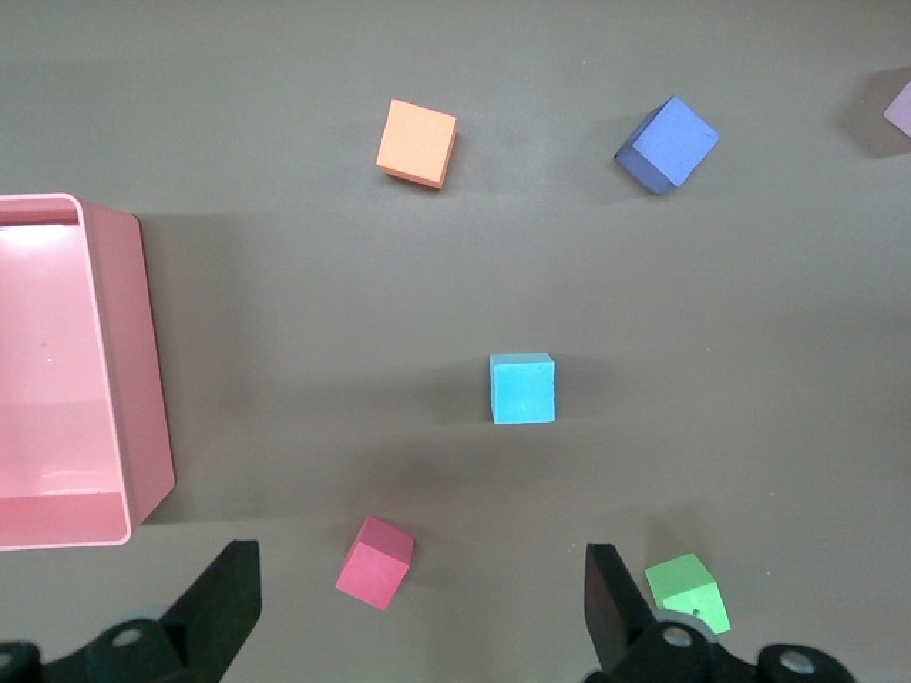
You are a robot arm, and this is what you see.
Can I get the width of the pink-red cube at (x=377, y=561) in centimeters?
about 6.2 cm

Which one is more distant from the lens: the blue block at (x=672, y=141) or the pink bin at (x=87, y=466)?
the pink bin

